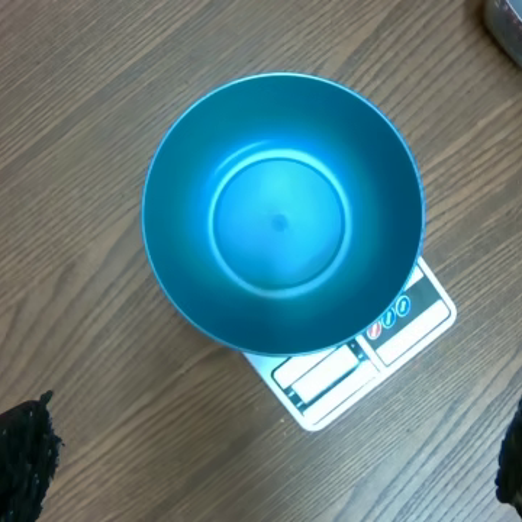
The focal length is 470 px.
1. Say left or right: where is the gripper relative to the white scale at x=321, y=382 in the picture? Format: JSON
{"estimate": "left"}
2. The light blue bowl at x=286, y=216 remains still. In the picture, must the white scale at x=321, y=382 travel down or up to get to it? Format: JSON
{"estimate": "up"}
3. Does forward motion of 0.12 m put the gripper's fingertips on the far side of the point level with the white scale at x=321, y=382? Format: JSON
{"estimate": false}
